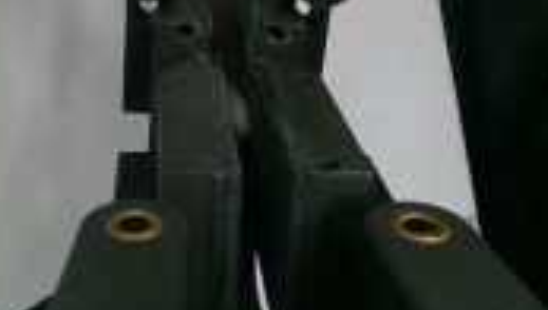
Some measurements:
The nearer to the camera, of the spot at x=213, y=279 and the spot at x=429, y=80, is the spot at x=213, y=279.
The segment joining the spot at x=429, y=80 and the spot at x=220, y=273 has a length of 11.7 centimetres.
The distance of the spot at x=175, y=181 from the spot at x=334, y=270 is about 1.9 centimetres.
